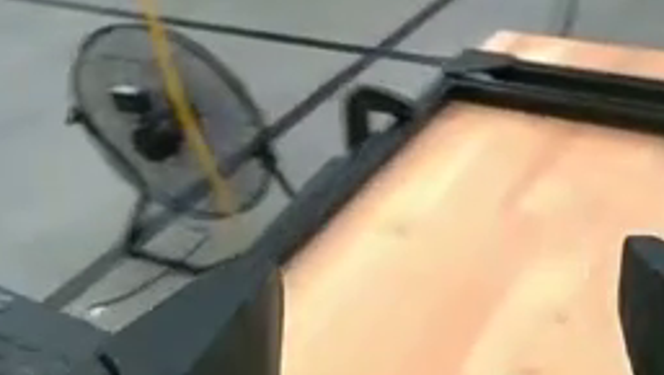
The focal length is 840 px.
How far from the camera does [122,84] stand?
188.5 centimetres

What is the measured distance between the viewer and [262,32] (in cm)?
327.5

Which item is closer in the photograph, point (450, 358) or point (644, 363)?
point (644, 363)

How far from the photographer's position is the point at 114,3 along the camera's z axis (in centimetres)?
375.4

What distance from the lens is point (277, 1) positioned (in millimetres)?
3571

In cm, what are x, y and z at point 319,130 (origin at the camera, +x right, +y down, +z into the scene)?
(-3.7, -17.6, 254.6)

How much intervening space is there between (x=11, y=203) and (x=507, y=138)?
195.0 cm

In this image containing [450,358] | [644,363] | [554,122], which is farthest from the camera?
[554,122]

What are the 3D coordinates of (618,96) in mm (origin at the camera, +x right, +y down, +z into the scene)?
(266, -84, 761)

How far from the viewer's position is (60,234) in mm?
2225

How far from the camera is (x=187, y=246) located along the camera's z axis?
6.880ft

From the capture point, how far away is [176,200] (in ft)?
6.704

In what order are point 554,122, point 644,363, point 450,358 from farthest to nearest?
point 554,122
point 450,358
point 644,363

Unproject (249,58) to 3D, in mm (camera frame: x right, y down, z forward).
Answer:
(-303, -480, 3078)

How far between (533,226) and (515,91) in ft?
0.653

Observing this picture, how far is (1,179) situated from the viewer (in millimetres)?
2507

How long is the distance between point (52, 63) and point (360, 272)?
9.513 ft

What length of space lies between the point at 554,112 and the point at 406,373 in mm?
345

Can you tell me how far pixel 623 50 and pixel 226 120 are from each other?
111.6cm

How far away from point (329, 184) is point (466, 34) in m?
2.451

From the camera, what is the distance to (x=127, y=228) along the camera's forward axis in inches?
86.59
